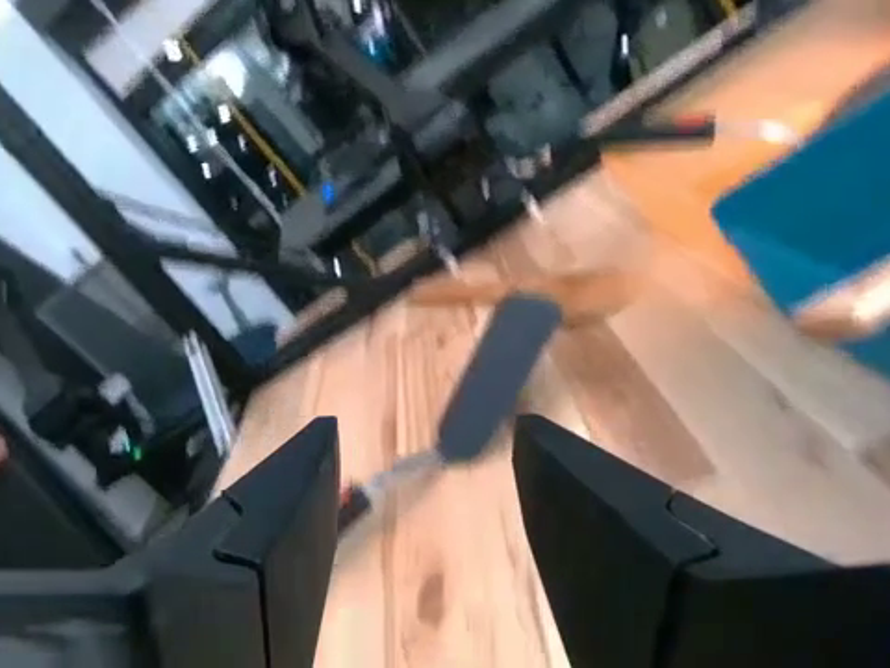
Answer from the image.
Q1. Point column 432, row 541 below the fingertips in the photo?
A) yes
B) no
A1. A

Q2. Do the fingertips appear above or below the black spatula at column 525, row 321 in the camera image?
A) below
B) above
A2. A

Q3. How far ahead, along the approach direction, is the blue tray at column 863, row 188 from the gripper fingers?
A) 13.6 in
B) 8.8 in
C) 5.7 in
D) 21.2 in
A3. B

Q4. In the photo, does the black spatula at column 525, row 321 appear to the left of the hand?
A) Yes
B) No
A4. B

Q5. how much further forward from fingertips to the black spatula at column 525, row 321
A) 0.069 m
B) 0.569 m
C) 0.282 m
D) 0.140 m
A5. C

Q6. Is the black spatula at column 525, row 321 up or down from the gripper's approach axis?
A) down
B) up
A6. A

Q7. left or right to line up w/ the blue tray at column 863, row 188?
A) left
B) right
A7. B

